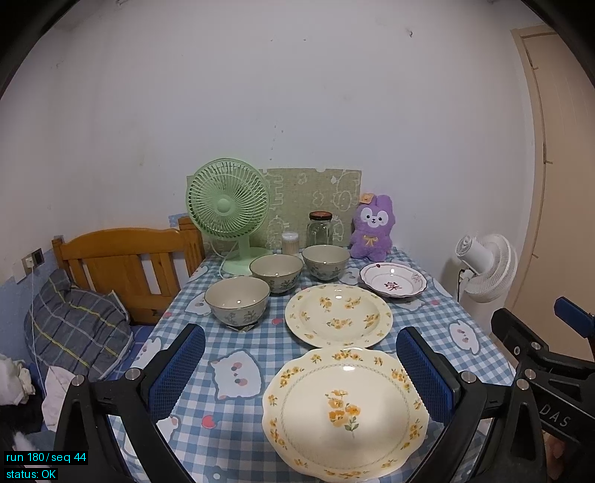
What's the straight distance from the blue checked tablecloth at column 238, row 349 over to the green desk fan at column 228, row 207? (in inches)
Just about 12.7in.
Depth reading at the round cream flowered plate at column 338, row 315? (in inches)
18.0in or so.
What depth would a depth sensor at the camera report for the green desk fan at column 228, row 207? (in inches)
About 20.4in.
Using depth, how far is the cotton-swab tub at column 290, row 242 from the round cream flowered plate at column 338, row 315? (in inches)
It's about 13.2in.
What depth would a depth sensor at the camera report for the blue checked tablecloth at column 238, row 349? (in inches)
Maybe 14.7in.
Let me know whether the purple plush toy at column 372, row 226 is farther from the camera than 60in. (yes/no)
no
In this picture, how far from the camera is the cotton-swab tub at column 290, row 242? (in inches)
28.5in or so.
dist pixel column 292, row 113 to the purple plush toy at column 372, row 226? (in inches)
Just about 17.7in.
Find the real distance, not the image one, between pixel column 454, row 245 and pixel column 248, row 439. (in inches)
Straight line: 40.4in.
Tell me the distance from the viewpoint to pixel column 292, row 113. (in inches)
I'd say 24.7in.
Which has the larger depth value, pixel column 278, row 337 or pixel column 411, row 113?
My answer is pixel column 411, row 113.
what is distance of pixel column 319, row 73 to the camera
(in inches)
That's 22.4in.
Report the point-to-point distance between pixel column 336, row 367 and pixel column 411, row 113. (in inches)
My estimate is 32.8in.
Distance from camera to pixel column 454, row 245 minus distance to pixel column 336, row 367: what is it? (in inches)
Around 20.9in deeper.
